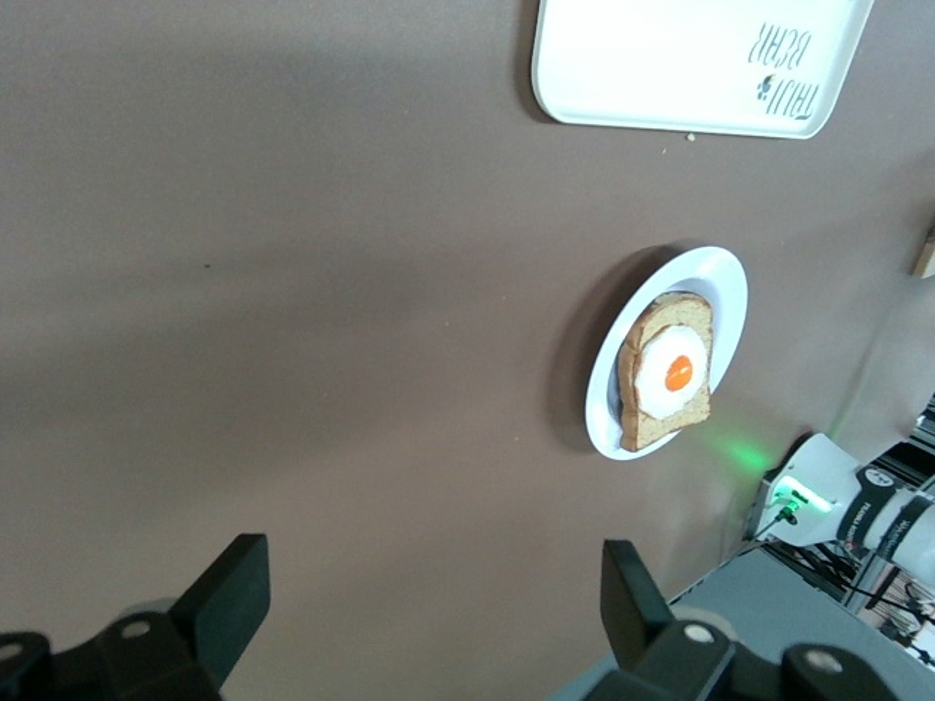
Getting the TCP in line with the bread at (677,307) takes 20 centimeters right and 8 centimeters up.
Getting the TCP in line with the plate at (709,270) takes 23 centimeters right and 11 centimeters up.
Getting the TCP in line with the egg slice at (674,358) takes 20 centimeters right and 3 centimeters up.
